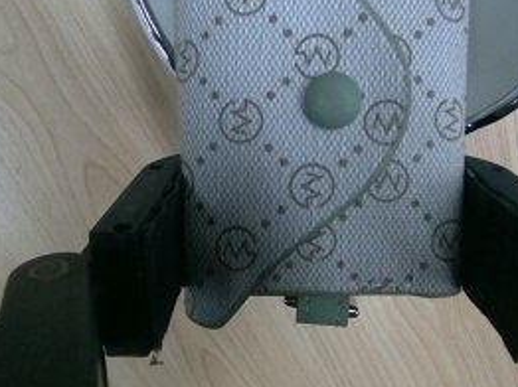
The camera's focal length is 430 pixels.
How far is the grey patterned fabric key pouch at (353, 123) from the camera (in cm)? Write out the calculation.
Real size ≈ 5.4 cm
Opposite edges: (182, 123), (463, 123)
Size in pixels = 463 - 182 = 281 px
Depth = focal length · real size / size in pixels = 430 · 5.4 / 281 = 8.3 cm
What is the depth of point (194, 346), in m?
0.225
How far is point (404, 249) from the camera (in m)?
0.084
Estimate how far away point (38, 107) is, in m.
0.177
